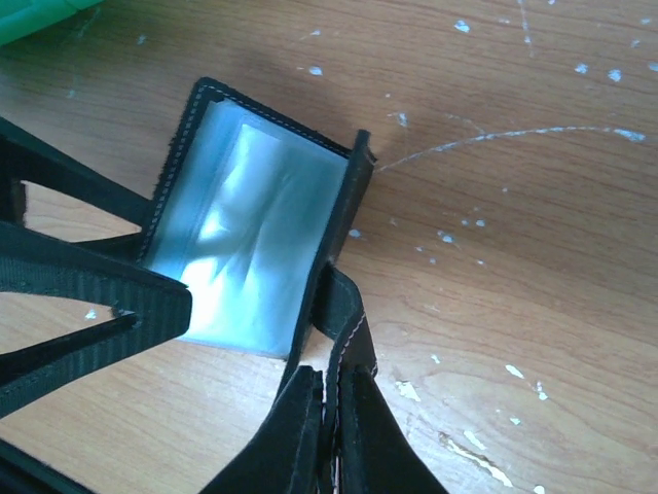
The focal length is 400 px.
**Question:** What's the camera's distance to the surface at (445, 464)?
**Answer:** 7.0 inches

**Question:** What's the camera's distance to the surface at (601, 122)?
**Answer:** 6.3 inches

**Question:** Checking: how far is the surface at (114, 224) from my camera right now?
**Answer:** 8.8 inches

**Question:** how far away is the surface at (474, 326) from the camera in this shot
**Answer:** 6.9 inches

